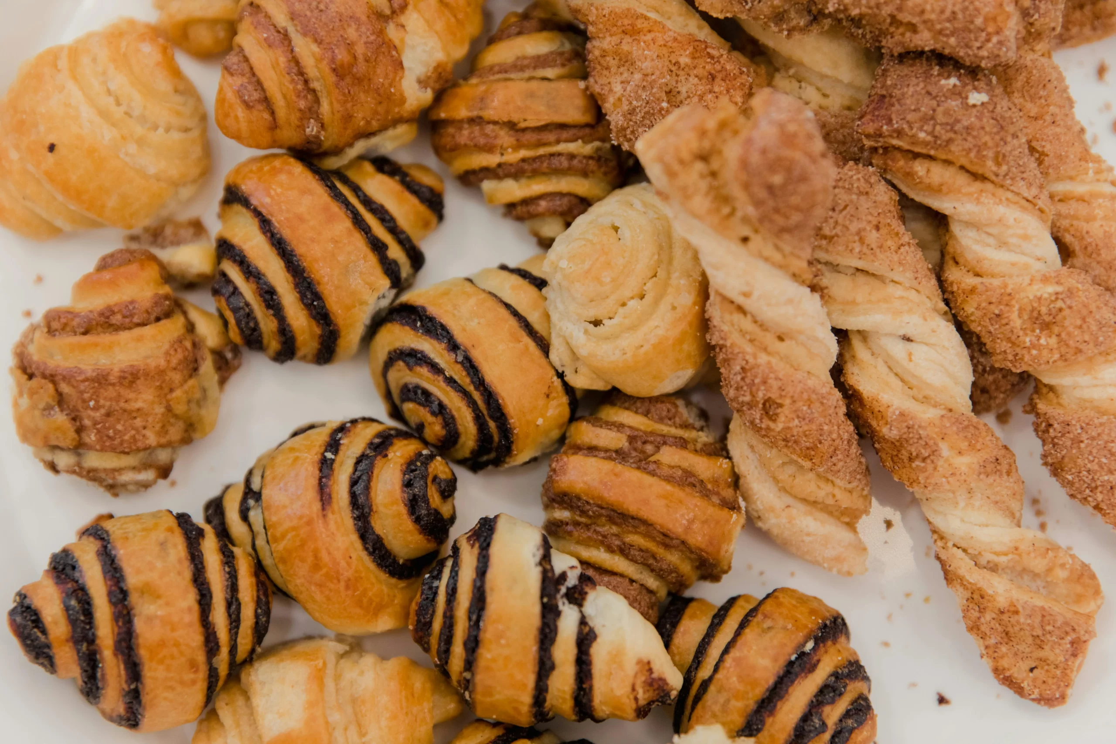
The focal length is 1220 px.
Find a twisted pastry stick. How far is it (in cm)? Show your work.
Pixel: (947, 446)
Opposite edges: (840, 174), (1063, 701)
Apparent span = √((1063 − 840)² + (701 − 174)²) = 572 px
Actual span ≈ 11.9 cm
Depth = focal length × actual span / apparent span = 1220 × 11.9 / 572 = 25.4 cm
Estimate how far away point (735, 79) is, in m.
0.26
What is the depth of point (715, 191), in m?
0.22
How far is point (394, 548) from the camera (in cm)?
25.4
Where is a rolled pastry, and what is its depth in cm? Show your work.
Pixel: (536, 633)
Opposite edges: (427, 575), (672, 699)
Apparent span = √((672 − 427)² + (699 − 575)²) = 275 px
Actual span ≈ 5.4 cm
Depth = focal length × actual span / apparent span = 1220 × 5.4 / 275 = 24.0 cm
